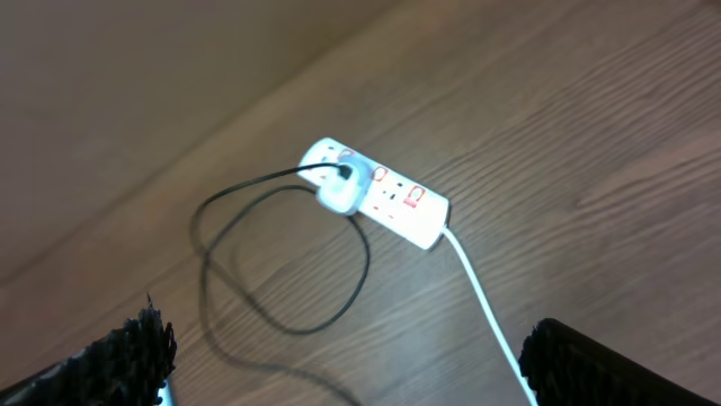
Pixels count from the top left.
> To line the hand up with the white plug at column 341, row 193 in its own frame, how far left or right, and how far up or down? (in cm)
2.1 centimetres to the left, 10.2 centimetres down
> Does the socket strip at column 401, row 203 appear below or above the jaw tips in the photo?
above
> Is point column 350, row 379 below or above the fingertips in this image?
below
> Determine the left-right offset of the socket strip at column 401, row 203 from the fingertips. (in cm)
5.2 centimetres to the right
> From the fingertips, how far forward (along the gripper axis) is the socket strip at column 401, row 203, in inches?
approximately 13.1 inches
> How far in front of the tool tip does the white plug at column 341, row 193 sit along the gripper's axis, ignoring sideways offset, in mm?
approximately 332 millimetres
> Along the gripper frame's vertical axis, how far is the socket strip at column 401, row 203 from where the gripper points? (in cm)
11.6 centimetres down
